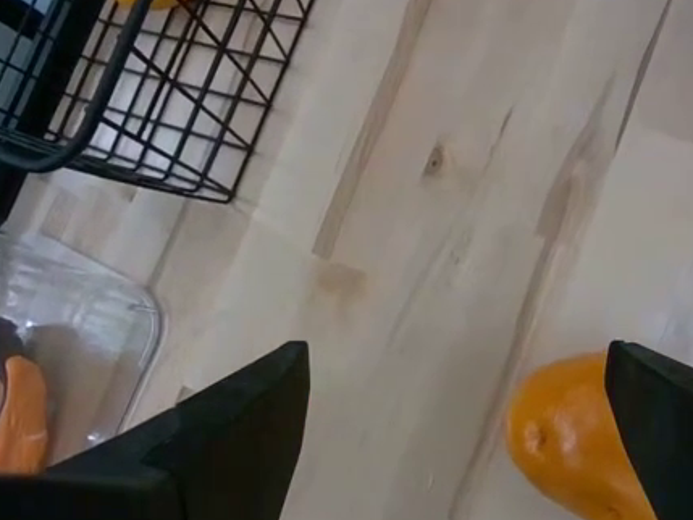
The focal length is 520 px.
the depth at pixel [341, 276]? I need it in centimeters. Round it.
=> 28
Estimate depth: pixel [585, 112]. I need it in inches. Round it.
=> 10
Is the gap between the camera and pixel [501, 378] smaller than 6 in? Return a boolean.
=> False
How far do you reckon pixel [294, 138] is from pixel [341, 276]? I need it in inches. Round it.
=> 4
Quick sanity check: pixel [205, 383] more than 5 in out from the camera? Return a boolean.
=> True
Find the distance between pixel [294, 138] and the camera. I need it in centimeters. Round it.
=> 31
